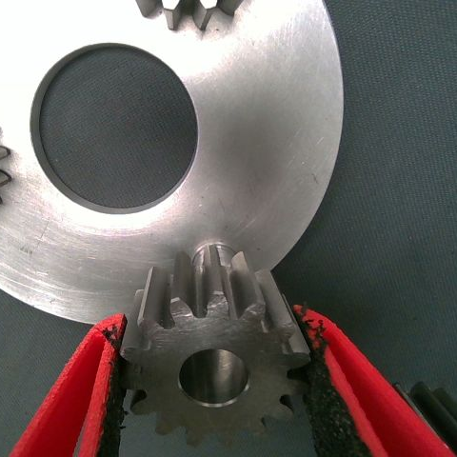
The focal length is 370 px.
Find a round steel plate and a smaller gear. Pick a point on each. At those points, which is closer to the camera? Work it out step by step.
Round steel plate: pixel (267, 153), depth ≈ 11.2 cm
Smaller gear: pixel (211, 364), depth ≈ 8.5 cm
Compare the depths: 8.5 < 11.2
Closer to the camera: smaller gear
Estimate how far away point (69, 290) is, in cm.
12.8
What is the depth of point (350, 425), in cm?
6.4
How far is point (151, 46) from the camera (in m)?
0.101
